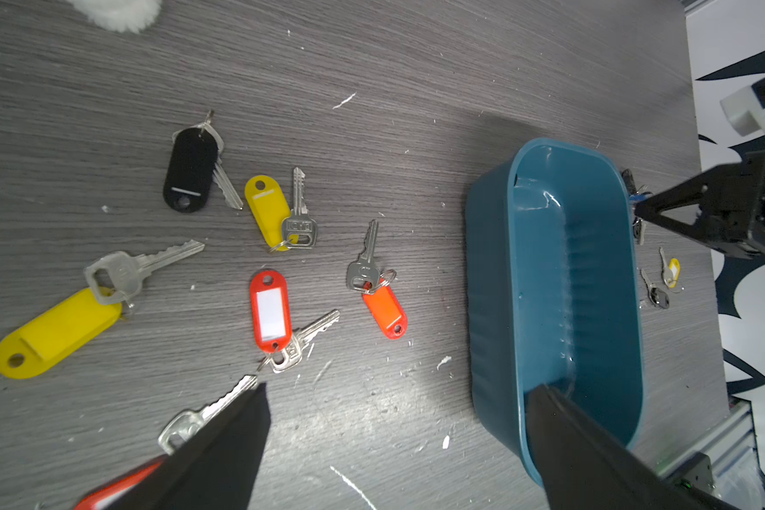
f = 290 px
If an object sitting exactly at the photo's centre swapped places with the black fob key near (196, 150), which way would the black fob key near (196, 150) move, right or left?
Right.
Scrolling through this picture from its upper end, which of the black fob key near (196, 150) or the silver key near (184, 426) do you come across first?
The black fob key.
